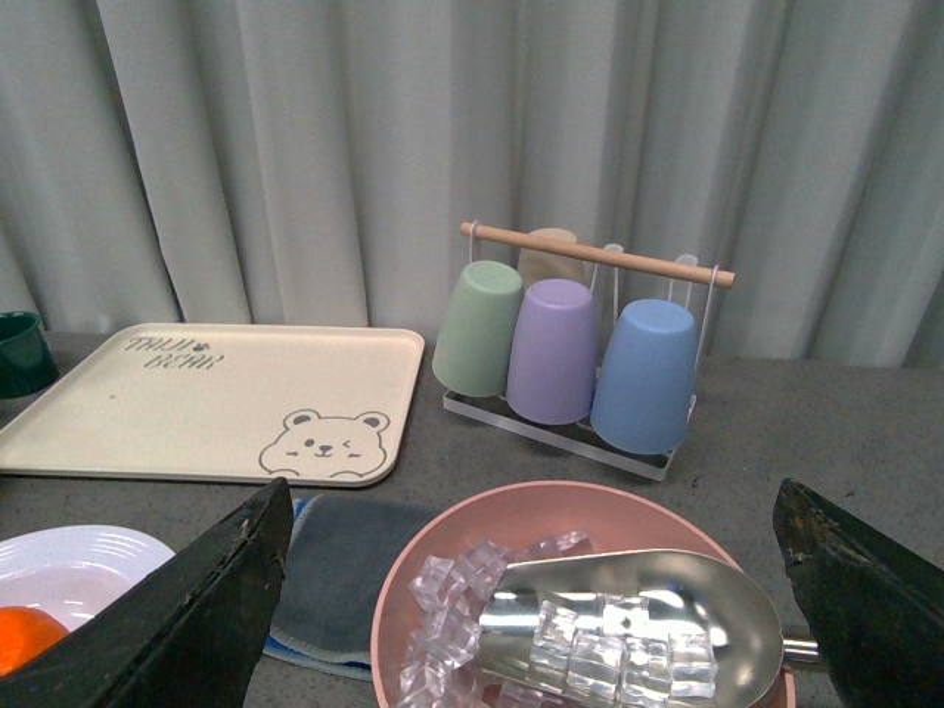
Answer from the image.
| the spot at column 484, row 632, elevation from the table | 7.8 centimeters |
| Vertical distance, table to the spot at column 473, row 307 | 14.2 centimeters |
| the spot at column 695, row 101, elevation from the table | 28.1 centimeters |
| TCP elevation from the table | 28.6 centimeters |
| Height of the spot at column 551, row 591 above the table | 9.0 centimeters |
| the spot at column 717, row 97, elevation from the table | 28.7 centimeters |
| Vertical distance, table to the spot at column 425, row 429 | 0.0 centimeters |
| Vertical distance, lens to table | 35.7 centimeters |
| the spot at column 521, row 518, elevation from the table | 8.0 centimeters |
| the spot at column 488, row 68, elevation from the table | 31.1 centimeters |
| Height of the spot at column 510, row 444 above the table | 0.0 centimeters |
